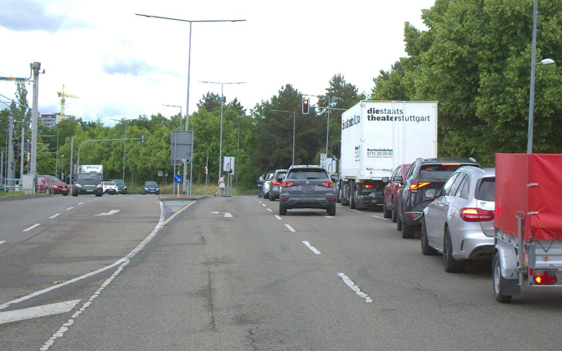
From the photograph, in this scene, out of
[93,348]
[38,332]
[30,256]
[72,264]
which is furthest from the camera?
[30,256]

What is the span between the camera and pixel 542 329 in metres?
9.81

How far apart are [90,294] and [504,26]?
116 ft

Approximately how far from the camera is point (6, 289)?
482 inches

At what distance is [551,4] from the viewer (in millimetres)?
43856

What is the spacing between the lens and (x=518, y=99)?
4267 cm

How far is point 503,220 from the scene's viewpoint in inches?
527

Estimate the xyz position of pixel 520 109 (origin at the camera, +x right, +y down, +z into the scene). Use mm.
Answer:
(9525, -2593, 42656)

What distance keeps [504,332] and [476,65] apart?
1404 inches

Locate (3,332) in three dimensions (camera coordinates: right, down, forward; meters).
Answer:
(-2.41, 1.36, 9.30)

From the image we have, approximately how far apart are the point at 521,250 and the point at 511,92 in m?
32.6

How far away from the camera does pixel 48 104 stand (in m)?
65.4

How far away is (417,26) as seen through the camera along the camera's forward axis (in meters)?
63.2

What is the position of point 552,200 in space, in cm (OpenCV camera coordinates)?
(268, 25, 1063)

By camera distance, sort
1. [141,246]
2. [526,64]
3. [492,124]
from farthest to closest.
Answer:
[492,124]
[526,64]
[141,246]

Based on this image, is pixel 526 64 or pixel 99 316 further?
pixel 526 64

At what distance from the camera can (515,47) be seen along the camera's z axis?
4436cm

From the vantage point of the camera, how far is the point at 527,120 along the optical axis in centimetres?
4310

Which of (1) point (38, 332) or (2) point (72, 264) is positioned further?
(2) point (72, 264)

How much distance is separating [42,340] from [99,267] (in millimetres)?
5975

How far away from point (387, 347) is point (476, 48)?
36.3 metres

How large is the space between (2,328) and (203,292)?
10.2 feet

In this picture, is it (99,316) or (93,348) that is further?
(99,316)
